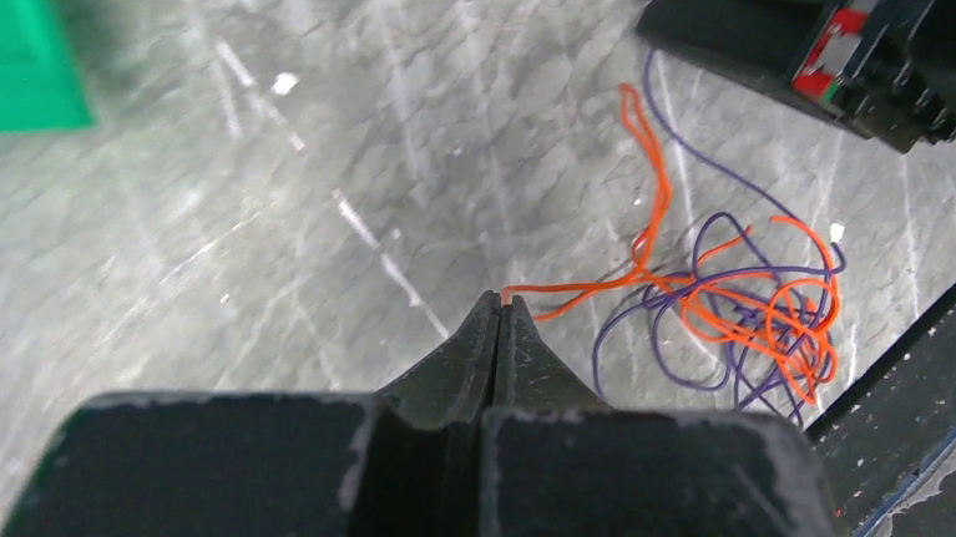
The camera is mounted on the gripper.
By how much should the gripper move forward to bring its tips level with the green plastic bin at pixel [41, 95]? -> 2.5 cm
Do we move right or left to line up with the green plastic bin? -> left
